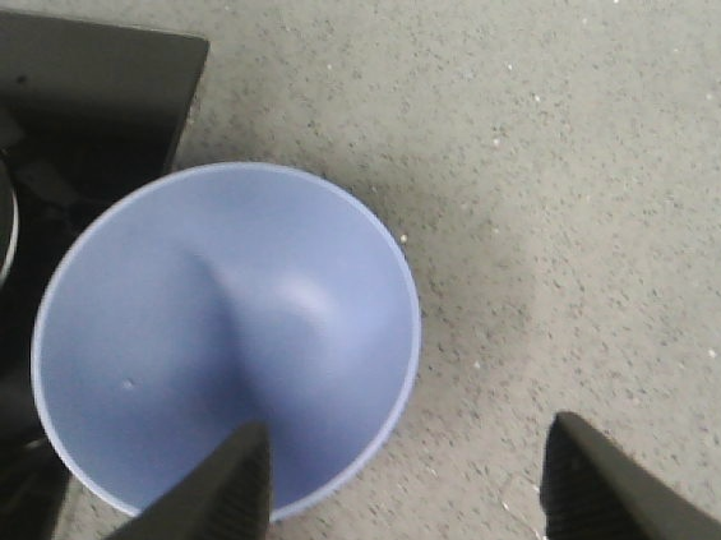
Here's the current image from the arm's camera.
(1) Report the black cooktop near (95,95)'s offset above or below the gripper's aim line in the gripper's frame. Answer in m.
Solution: Up 0.05 meters.
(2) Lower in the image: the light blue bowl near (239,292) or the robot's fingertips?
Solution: The robot's fingertips.
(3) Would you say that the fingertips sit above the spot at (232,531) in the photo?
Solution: Yes.
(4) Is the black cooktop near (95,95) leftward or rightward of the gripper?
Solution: Left.
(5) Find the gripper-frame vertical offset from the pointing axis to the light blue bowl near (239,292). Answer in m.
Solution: Down 0.04 meters.
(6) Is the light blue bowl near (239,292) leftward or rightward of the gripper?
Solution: Left.
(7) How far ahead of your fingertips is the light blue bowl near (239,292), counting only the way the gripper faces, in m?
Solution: About 0.20 meters.
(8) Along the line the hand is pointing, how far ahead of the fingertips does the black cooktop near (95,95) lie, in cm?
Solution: About 29 centimeters.
